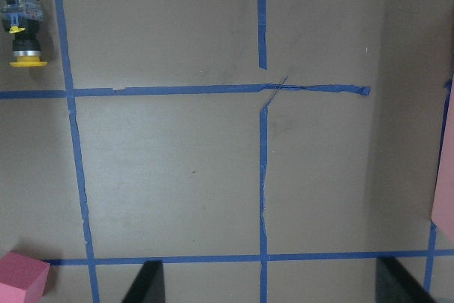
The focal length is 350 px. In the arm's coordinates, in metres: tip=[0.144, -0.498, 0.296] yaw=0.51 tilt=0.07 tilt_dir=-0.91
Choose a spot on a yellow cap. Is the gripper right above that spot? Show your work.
Yellow cap: at (32, 60)
Going straight down, the gripper lands at: (250, 145)
Gap right in the image ≈ -0.252 m
Gap up in the image ≈ 0.112 m
Image right, in the arm's axes = (cos(yaw), sin(yaw)) = (cos(0.51), sin(0.51)) = (0.873, 0.488)
Image up, in the arm's axes = (-sin(yaw), cos(yaw)) = (-0.488, 0.873)
Move = gap right · image right + gap up · image up = -0.252 · (0.873, 0.488) + 0.112 · (-0.488, 0.873) = (-0.275, -0.025) m
Goal = tip + move = (0.144, -0.498) + (-0.275, -0.025) = (-0.131, -0.523) m
Distance to move = √((-0.275)² + (-0.025)²) = 0.276 m
Lined up (within 0.02 m)? 0.276 ≥ 0.02, so no
